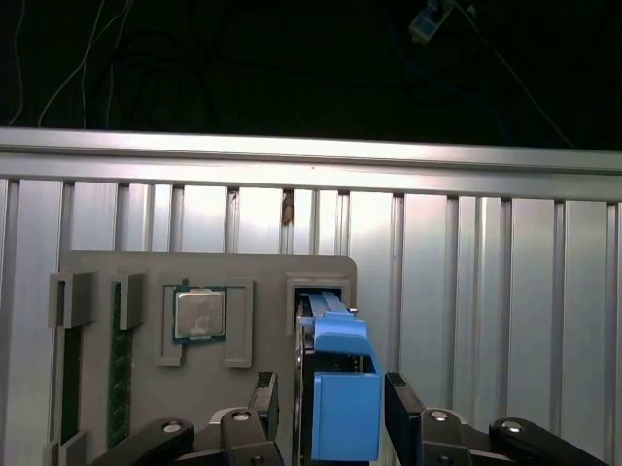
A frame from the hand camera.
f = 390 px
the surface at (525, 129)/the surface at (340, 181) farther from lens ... The surface at (525, 129)
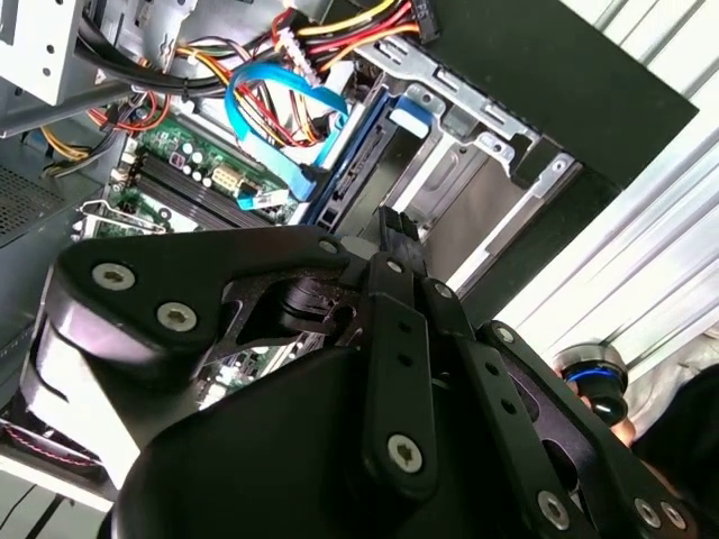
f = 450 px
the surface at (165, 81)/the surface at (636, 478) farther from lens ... The surface at (165, 81)
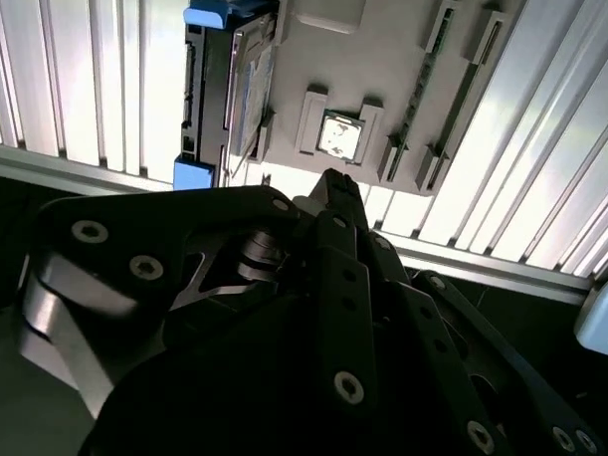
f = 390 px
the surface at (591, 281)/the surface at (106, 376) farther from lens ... The surface at (591, 281)
